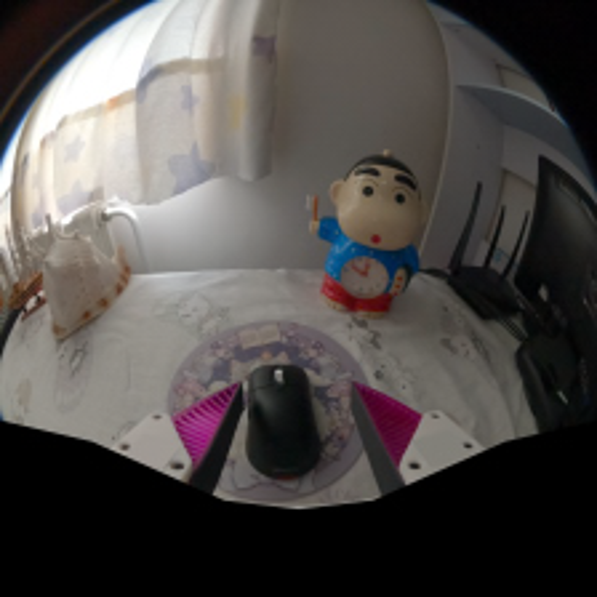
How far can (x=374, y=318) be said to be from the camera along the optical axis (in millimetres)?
333

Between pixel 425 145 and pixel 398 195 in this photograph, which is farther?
pixel 425 145

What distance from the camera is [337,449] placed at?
189mm

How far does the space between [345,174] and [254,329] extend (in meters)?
0.435

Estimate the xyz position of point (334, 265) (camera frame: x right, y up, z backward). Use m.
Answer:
(0.048, 0.044, -0.311)

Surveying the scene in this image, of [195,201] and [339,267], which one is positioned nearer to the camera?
[339,267]

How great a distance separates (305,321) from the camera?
318 millimetres

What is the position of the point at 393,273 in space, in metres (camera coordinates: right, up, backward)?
(0.122, 0.032, -0.285)

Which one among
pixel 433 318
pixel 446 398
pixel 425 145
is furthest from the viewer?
pixel 425 145

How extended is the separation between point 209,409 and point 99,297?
0.341 meters

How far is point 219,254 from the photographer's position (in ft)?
2.063

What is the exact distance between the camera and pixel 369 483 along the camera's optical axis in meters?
0.159

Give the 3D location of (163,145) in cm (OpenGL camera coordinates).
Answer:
(-25.9, 29.2, -31.4)

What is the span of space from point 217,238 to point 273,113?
1.186ft

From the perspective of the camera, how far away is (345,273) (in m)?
0.305

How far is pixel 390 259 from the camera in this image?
0.276 meters

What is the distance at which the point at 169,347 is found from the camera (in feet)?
0.859

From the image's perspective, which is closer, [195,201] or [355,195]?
[355,195]

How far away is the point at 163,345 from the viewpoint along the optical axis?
0.263 metres

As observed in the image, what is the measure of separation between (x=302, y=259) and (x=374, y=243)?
416mm

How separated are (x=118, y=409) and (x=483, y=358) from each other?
52.1cm

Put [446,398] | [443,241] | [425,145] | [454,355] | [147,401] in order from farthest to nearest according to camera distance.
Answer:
[443,241] > [425,145] > [454,355] > [446,398] > [147,401]

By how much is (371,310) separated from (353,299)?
0.108 feet
